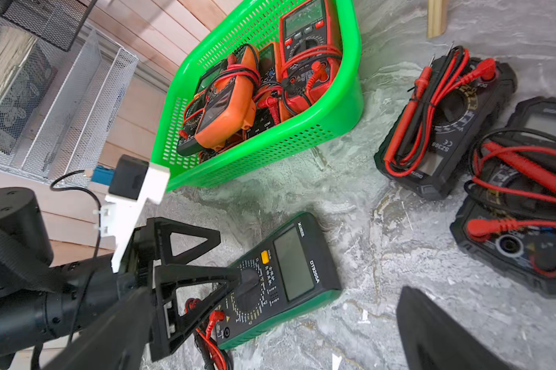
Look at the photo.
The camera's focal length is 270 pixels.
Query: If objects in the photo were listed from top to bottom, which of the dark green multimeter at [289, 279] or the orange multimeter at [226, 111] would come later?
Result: the dark green multimeter
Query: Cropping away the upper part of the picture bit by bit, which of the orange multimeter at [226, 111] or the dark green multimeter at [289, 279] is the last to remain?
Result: the dark green multimeter
